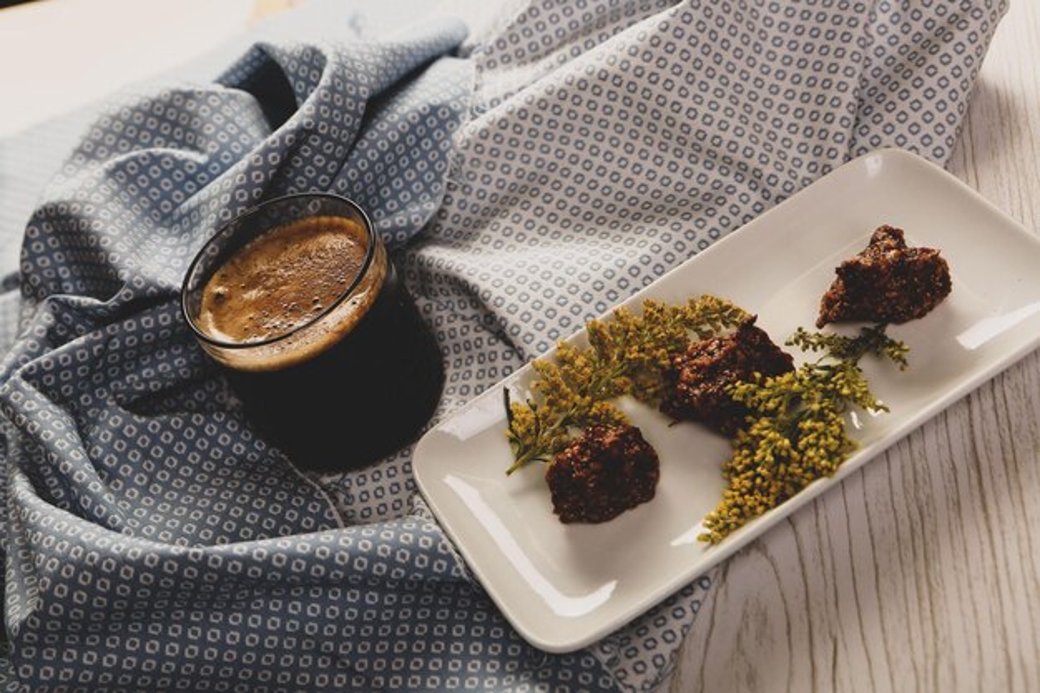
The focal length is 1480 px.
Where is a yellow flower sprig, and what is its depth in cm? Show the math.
Pixel: (607, 373)
Edge pixels: (509, 439), (720, 298)
Apparent size = √((720 − 509)² + (439 − 298)²) = 254 px
True size ≈ 9.1 cm
Distance from the camera = focal length × true size ÷ apparent size = 1480 × 9.1 ÷ 254 = 53.0 cm
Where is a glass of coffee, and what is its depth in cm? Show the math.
Pixel: (314, 333)
Edge pixels: (241, 216), (391, 449)
Apparent size = √((391 − 241)² + (449 − 216)²) = 277 px
True size ≈ 9.8 cm
Distance from the camera = focal length × true size ÷ apparent size = 1480 × 9.8 ÷ 277 = 52.4 cm
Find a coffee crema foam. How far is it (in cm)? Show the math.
Pixel: (291, 293)
Edge pixels: (205, 346), (377, 241)
Apparent size = √((377 − 205)² + (346 − 241)²) = 202 px
True size ≈ 7.2 cm
Distance from the camera = focal length × true size ÷ apparent size = 1480 × 7.2 ÷ 202 = 52.8 cm
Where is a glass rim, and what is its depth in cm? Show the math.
Pixel: (241, 220)
Edge pixels: (185, 318), (369, 218)
Apparent size = √((369 − 185)² + (318 − 218)²) = 209 px
True size ≈ 7.5 cm
Distance from the camera = focal length × true size ÷ apparent size = 1480 × 7.5 ÷ 209 = 53.1 cm
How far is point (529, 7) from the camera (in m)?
0.636
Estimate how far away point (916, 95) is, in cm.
58.2
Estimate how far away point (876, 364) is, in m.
0.517
